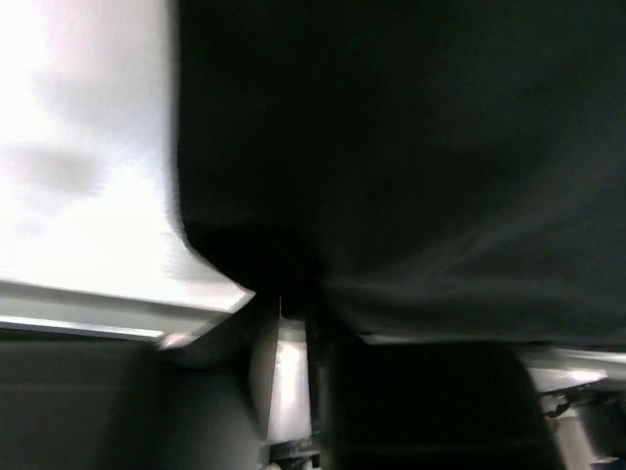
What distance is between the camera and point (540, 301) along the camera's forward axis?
193 mm

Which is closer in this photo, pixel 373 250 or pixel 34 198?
pixel 34 198

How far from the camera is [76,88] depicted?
0.245ft

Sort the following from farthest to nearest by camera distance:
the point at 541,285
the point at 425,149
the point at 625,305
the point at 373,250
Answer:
the point at 625,305
the point at 541,285
the point at 373,250
the point at 425,149

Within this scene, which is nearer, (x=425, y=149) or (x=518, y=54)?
(x=518, y=54)

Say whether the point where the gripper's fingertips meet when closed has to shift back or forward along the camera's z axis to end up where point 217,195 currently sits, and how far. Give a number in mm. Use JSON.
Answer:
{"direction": "back", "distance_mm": 44}

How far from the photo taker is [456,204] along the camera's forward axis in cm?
11.8

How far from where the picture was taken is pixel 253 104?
8.2 cm

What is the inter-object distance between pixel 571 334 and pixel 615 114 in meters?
0.20

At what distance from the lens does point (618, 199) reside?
11.9cm

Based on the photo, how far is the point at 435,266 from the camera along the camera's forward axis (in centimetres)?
15.3

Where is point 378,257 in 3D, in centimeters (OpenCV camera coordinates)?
(2.7, 0.7, 14.3)

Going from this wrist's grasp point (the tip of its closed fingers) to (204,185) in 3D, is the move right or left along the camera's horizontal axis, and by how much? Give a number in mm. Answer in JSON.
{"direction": "left", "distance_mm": 21}

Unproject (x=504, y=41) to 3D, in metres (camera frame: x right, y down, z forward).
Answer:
(0.039, -0.039, 0.075)

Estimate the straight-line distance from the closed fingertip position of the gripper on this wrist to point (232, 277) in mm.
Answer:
23

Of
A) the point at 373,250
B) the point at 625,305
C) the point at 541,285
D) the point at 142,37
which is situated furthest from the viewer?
the point at 625,305

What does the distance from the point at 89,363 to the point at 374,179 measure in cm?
8.3

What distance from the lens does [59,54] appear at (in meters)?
0.07

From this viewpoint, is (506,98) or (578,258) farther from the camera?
(578,258)

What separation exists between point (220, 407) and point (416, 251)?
0.294 feet

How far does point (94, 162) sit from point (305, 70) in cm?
5.5

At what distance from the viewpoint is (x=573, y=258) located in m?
0.15

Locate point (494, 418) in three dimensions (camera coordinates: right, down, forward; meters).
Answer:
(0.015, 0.014, 0.031)

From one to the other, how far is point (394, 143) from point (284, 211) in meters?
0.04

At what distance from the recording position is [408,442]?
39 mm

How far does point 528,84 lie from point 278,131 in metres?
0.06

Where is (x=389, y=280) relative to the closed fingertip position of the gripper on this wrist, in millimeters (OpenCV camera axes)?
(41, 1, 12)
